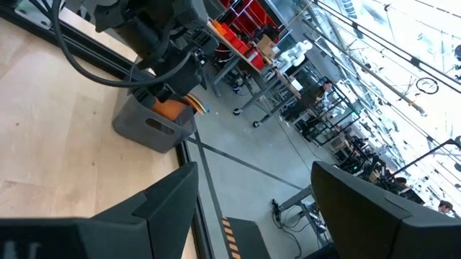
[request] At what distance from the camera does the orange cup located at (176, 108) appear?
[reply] Somewhere near 0.455 m.
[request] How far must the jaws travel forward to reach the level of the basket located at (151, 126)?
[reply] Roughly 0.291 m ahead of the tips.
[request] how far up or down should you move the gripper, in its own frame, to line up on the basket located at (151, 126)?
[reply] Move 0.081 m down.
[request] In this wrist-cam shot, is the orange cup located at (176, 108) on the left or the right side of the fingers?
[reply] The orange cup located at (176, 108)? left.
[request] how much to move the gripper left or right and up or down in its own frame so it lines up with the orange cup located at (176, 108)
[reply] It's 0.118 m left and 0.063 m down.
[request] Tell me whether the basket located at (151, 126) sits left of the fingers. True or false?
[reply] true
